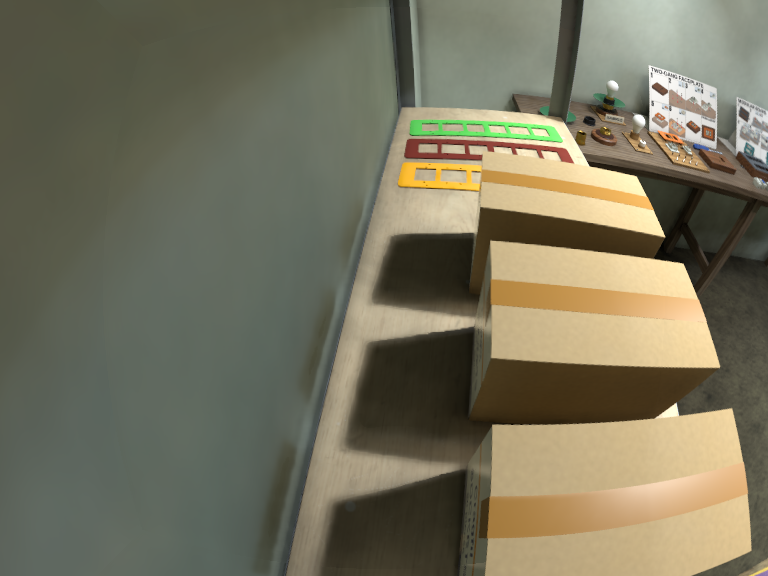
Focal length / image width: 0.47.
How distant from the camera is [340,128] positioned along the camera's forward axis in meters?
0.363

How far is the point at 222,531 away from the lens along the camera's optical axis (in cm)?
16.7

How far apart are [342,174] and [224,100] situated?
23.2 centimetres

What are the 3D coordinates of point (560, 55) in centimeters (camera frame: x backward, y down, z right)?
(-60.8, -51.5, 39.1)

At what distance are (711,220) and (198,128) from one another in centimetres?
258.4

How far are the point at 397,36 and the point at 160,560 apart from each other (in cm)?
87.8

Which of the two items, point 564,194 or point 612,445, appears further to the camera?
point 564,194

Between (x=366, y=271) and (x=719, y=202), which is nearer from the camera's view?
(x=366, y=271)

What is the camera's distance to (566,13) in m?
0.529

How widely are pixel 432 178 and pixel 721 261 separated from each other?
1.738 meters

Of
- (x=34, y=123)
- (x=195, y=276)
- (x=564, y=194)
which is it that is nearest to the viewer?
(x=34, y=123)

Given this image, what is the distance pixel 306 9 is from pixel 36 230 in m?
0.273

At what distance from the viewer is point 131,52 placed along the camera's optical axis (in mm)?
91

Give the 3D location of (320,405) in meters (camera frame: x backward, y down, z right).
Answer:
(-0.356, 0.123, -0.066)

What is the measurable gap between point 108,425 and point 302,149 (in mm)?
240

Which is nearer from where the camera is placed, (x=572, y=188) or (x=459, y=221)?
(x=572, y=188)

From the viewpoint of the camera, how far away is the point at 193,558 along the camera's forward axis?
135 millimetres

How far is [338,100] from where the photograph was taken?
0.345m

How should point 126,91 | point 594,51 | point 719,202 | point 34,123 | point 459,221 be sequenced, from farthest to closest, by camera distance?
point 719,202 → point 594,51 → point 459,221 → point 126,91 → point 34,123

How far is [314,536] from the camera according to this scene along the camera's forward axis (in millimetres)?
259

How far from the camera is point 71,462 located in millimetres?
79

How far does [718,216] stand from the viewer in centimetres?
150.9

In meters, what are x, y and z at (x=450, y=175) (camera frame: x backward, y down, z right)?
(-0.576, -0.190, 0.112)
